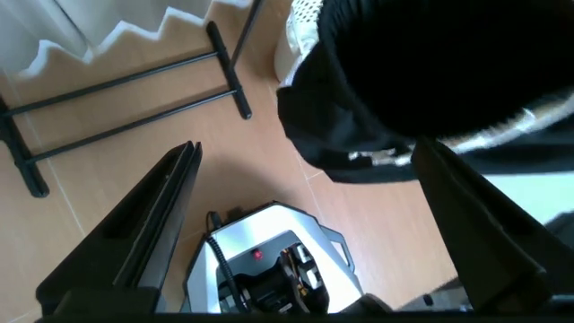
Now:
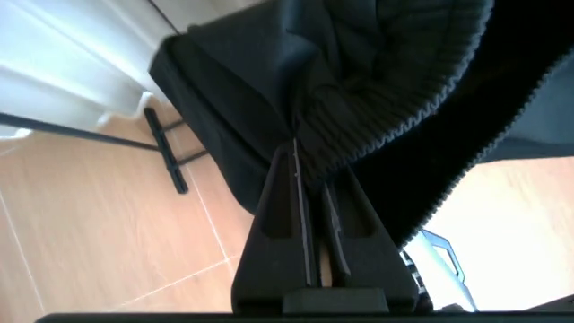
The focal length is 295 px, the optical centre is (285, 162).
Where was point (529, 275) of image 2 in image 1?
[398, 261]
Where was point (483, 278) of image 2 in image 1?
[366, 268]
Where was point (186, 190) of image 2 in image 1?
[45, 193]
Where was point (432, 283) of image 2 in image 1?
[329, 277]
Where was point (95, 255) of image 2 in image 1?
out of view
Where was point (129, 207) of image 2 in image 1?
out of view
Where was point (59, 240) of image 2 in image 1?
out of view
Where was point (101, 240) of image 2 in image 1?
out of view
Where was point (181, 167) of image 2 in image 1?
[39, 162]
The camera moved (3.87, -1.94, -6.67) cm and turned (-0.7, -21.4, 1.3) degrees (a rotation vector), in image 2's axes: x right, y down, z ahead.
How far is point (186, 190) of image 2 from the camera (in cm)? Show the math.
Same point in image 1: (45, 193)
Lens distortion: small
Without the rotation = (45, 193) rotated by (0.7, 21.4, -1.3) degrees = (191, 187)
Shift in x = 191 - 186 = 5 px, too small to triangulate
Depth by eye ≈ 125.6 cm
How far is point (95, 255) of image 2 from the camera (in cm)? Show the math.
Same point in image 1: out of view, so can't triangulate
Depth by eye ≈ 126.0 cm
